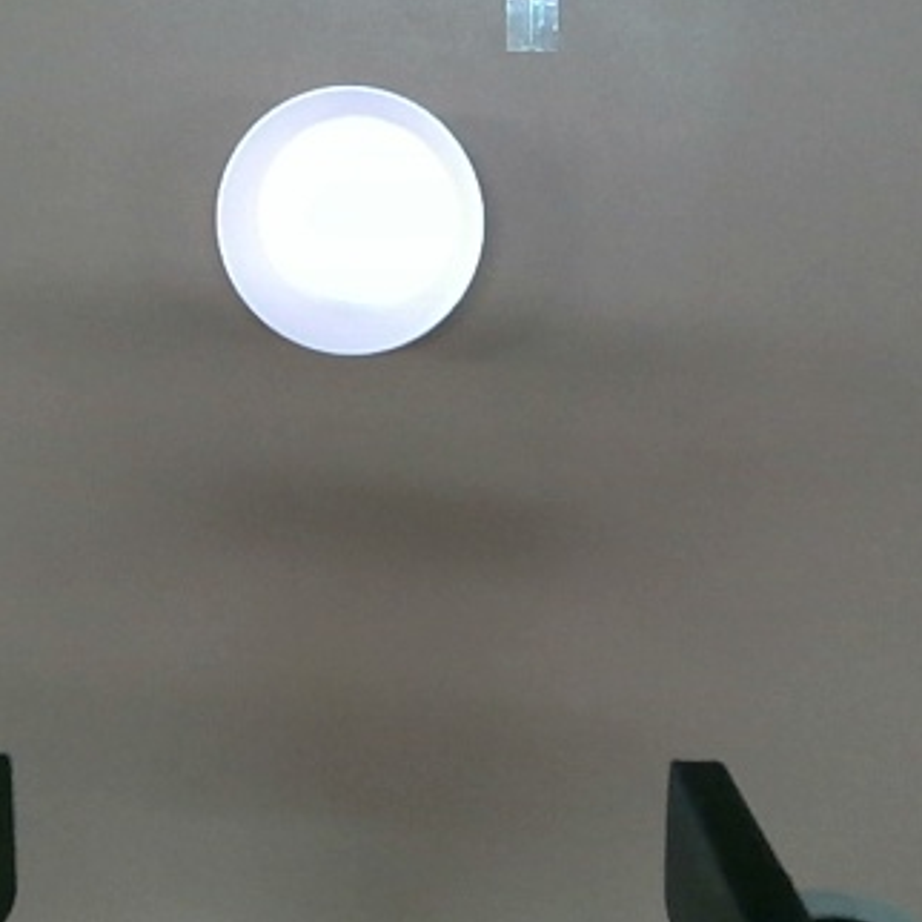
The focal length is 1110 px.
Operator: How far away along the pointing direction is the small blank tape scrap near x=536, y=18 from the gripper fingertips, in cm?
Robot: About 37.4 cm.
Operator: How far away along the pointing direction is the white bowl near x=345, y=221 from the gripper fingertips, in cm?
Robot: About 38.7 cm.
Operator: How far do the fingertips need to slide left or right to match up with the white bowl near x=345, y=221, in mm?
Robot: Left: 25 mm.
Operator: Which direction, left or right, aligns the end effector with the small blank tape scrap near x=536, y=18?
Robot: Right.
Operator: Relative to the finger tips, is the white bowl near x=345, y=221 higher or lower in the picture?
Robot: Higher.
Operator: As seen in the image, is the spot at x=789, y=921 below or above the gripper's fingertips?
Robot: Below.
